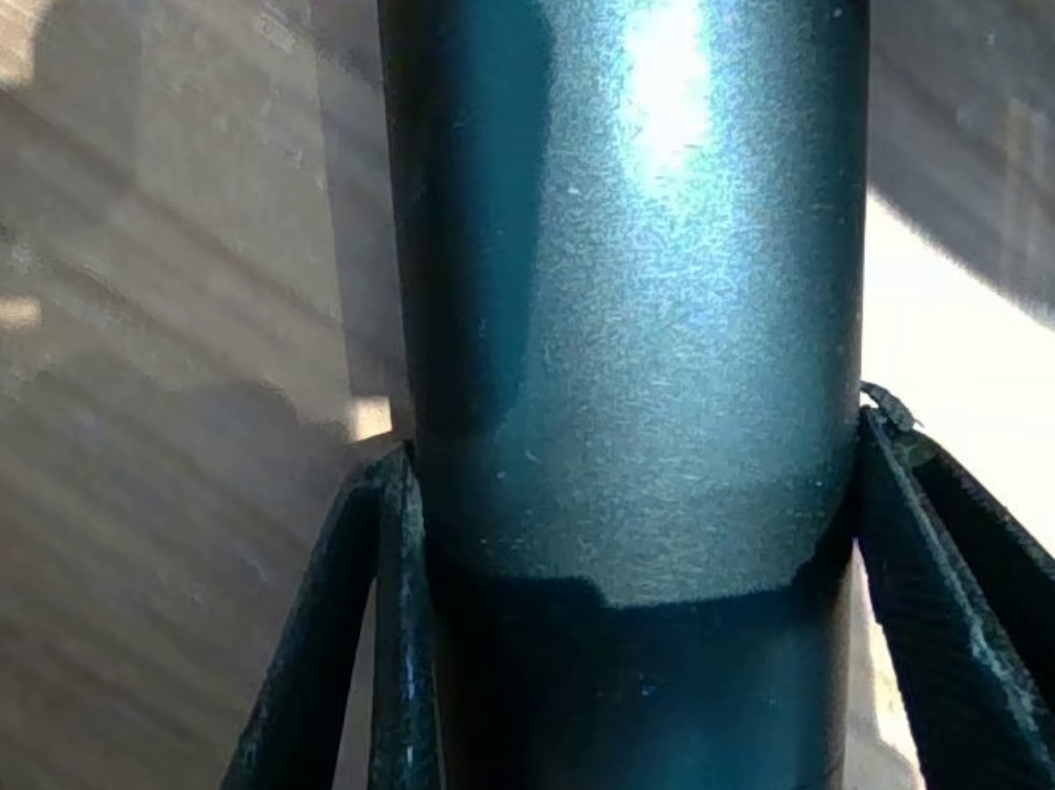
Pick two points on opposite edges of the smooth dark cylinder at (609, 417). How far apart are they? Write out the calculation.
Actual size ≈ 4.4 cm
Edge pixels: (413, 417), (854, 417)
Apparent size = 854 - 413 = 441 px
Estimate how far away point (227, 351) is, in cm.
12.4
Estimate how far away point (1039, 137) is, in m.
0.121
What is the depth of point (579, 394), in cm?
9.5
